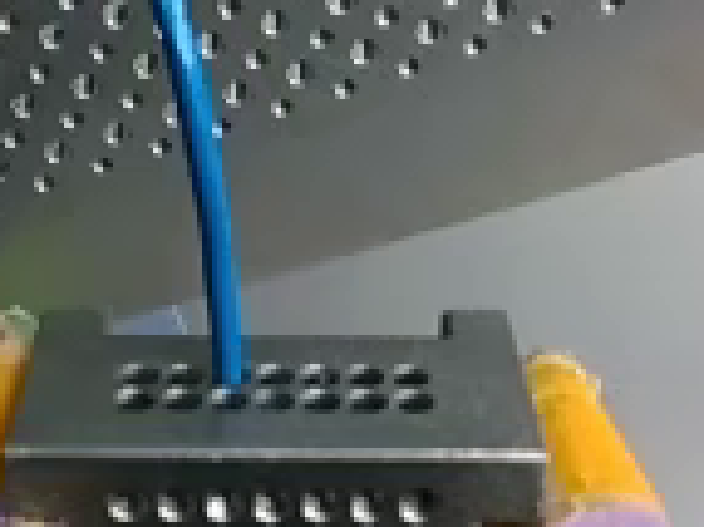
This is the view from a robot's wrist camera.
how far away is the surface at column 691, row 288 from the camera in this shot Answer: Maybe 23.4 in.
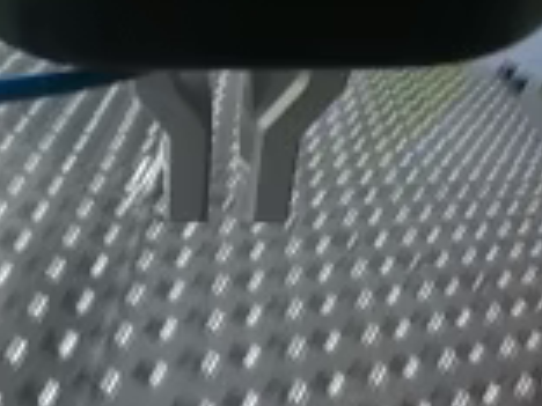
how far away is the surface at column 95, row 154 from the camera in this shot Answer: Maybe 12.8 in.
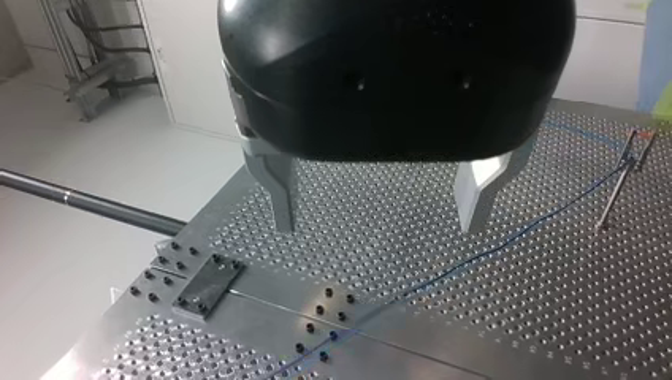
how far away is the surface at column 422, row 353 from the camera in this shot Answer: Maybe 22.4 in.
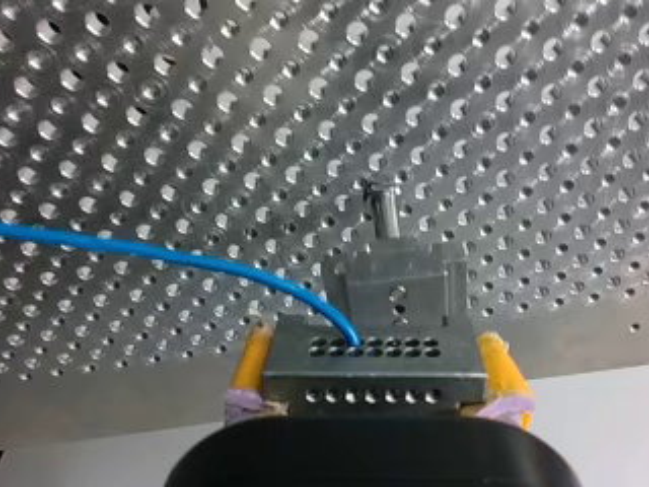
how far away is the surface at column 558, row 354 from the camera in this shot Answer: Maybe 14.6 in.
